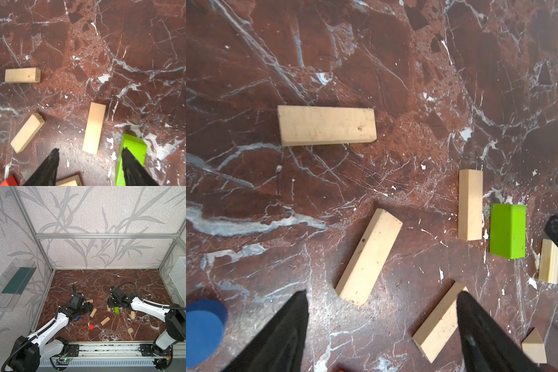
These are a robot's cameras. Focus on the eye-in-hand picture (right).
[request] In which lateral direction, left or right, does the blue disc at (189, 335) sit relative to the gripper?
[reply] Left.
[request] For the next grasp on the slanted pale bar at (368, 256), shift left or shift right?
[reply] Left.
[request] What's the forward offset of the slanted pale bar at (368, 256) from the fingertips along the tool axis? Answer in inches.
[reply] 2.9 inches.
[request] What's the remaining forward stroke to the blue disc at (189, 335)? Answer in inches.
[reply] 0.5 inches.
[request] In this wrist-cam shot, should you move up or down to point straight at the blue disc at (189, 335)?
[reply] Down.
